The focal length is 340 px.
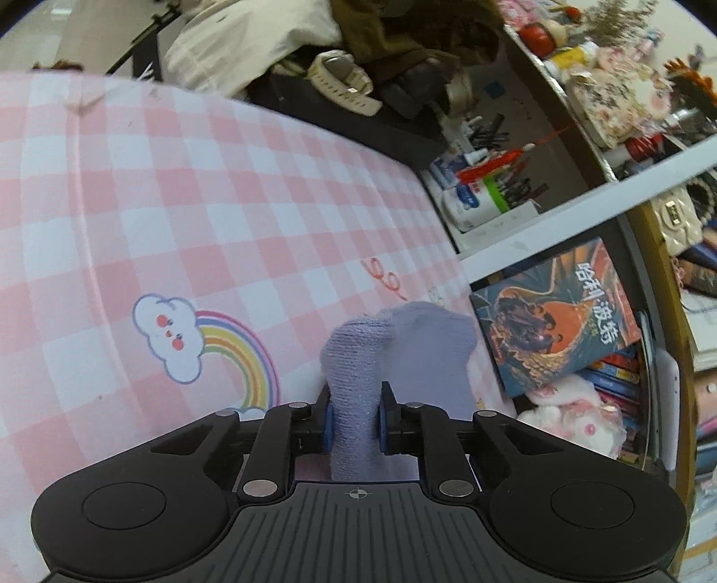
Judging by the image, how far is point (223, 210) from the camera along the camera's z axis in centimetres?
17.6

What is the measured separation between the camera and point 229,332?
15.3 cm

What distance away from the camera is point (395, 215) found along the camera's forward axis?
0.372 m

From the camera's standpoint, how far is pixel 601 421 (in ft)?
1.255

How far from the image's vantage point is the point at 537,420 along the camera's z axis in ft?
1.411

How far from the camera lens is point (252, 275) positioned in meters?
0.178

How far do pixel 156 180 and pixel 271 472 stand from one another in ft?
0.512

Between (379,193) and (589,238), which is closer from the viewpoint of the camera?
(379,193)

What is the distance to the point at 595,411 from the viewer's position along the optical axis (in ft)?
1.287

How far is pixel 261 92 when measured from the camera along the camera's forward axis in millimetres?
262

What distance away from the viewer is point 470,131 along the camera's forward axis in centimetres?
59.8

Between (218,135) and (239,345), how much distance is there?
0.475ft

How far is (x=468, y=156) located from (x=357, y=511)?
67.6 centimetres

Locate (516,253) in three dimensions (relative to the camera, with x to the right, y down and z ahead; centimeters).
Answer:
(23.1, -8.4, 45.3)

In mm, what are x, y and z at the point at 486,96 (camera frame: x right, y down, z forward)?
(311, -524, 659)

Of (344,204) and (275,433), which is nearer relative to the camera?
(275,433)

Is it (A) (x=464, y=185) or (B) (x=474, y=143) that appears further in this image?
(B) (x=474, y=143)

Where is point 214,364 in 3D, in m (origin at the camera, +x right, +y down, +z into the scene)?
(-0.066, 0.025, 0.141)

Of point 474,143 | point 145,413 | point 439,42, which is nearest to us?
point 145,413

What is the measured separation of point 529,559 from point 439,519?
19mm

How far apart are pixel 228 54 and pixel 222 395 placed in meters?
0.330

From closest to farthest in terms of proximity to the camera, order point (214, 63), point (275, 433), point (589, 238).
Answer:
point (275, 433), point (214, 63), point (589, 238)

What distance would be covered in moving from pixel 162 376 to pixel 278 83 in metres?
0.288
